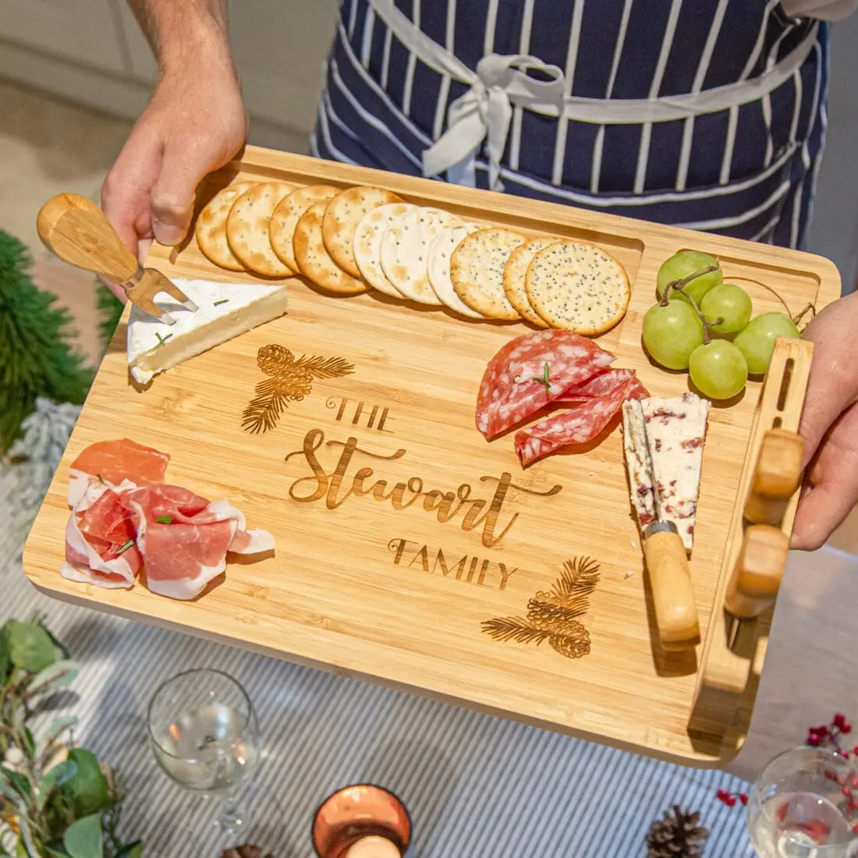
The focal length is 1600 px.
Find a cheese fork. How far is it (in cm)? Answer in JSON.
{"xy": [103, 252], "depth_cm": 87.7}
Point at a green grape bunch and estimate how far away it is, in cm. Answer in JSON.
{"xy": [707, 317], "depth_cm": 87.5}
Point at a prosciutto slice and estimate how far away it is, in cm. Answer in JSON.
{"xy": [147, 524], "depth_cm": 81.6}
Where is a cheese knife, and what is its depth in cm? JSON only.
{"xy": [668, 573], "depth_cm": 78.3}
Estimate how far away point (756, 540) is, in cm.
69.1
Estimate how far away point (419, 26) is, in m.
0.911
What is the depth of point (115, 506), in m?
0.830
